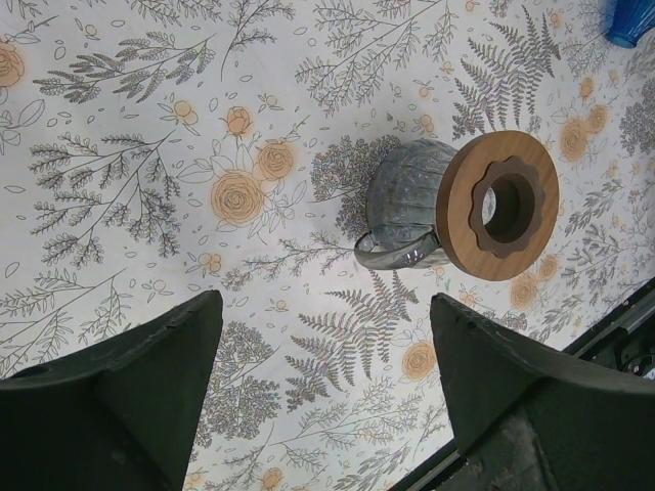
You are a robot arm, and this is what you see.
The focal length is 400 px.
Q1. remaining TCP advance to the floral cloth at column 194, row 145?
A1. Estimated 15.5 centimeters.

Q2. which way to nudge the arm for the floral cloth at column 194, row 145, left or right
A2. Confirmed: left.

